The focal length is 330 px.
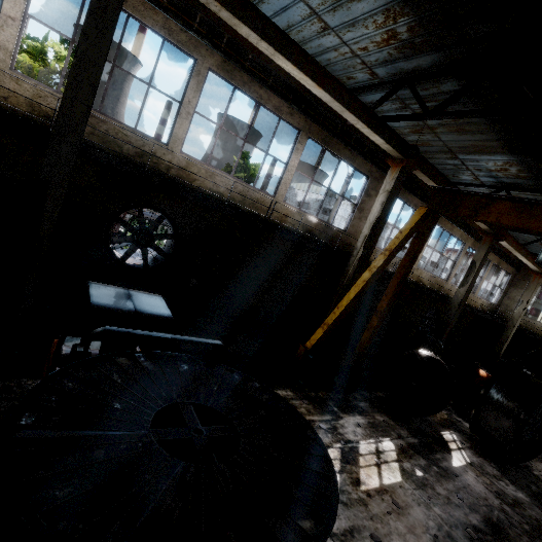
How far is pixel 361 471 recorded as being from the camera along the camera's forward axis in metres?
6.69

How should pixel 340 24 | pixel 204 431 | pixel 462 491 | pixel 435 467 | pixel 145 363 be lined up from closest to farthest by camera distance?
pixel 204 431 < pixel 145 363 < pixel 462 491 < pixel 435 467 < pixel 340 24

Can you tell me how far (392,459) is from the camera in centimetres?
757

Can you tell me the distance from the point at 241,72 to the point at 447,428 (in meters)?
13.5

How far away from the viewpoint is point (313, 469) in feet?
7.45

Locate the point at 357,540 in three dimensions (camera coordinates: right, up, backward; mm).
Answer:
(1375, -4282, -4970)

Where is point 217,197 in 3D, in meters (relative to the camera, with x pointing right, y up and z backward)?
(-1.80, 2.49, -11.58)

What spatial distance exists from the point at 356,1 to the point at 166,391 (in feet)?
30.9

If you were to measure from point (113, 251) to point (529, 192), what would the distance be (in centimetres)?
1673

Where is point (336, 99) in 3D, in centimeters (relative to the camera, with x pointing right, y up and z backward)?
(183, 469, -910)

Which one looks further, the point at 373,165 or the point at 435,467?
the point at 373,165

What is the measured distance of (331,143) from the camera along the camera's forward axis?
13033mm

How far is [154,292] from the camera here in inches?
393

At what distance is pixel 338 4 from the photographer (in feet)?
27.0

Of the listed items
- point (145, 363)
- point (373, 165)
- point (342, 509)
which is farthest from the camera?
point (373, 165)

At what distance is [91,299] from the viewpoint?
4.20 metres

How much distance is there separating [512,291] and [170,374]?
2962cm

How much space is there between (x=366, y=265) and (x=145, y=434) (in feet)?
34.9

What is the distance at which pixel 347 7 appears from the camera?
819 centimetres

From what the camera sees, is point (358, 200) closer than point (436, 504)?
No

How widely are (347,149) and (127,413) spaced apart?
13.4 meters

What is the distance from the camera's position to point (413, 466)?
760 centimetres

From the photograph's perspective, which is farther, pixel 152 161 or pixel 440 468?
pixel 152 161
